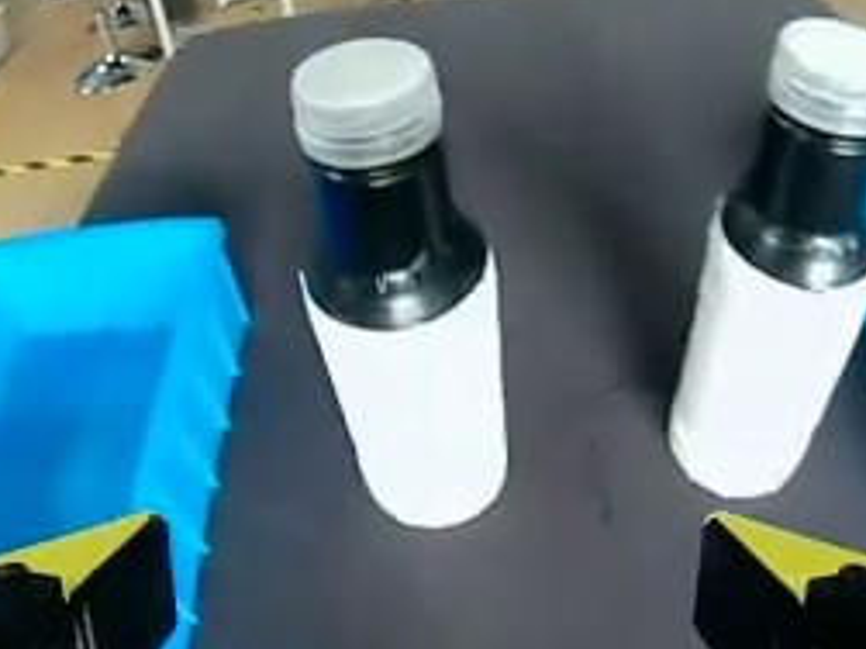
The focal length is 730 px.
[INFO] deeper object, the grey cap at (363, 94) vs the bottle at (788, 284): bottle
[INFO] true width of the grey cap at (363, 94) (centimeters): 3.7
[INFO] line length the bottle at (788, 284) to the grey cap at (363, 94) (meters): 0.140
